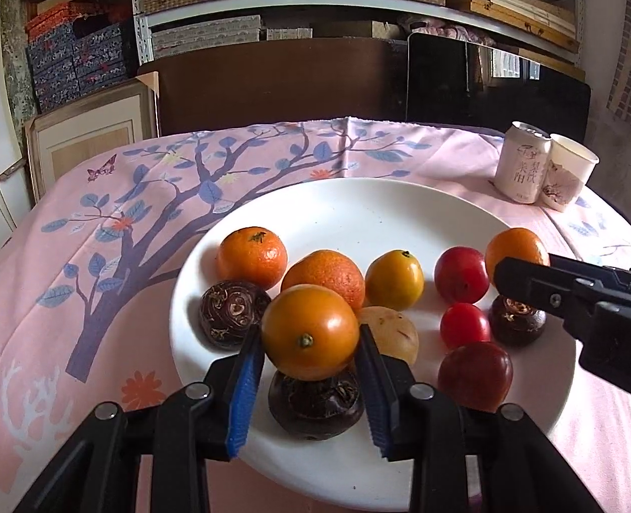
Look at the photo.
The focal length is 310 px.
Please compare point (83, 320) and point (340, 6) and say which is nearer to the camera. Return JSON.
Answer:
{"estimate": "point (83, 320)"}
Between point (108, 57) and point (399, 184), which is nearer the lens? Return JSON.
Answer:
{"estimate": "point (399, 184)"}
Estimate how far point (338, 122) lies from point (399, 184) in the physical scene. I need it in centimeters. Round it. Return JSON.
Answer:
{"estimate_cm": 27}
